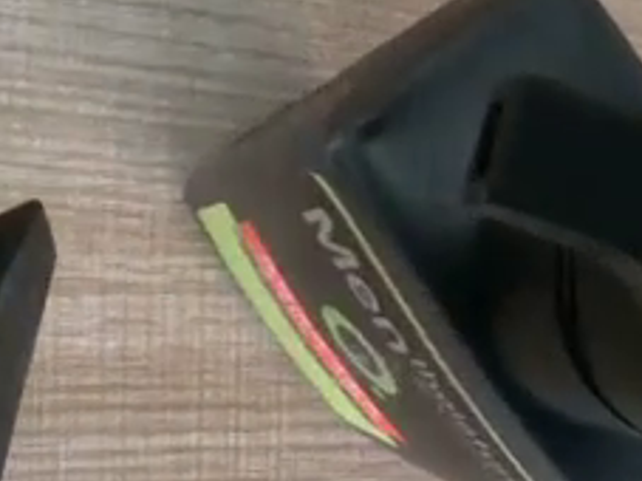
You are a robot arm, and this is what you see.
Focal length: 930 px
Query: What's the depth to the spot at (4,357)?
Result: 104 millimeters
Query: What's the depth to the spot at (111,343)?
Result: 177 millimeters
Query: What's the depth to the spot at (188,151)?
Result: 182 millimeters
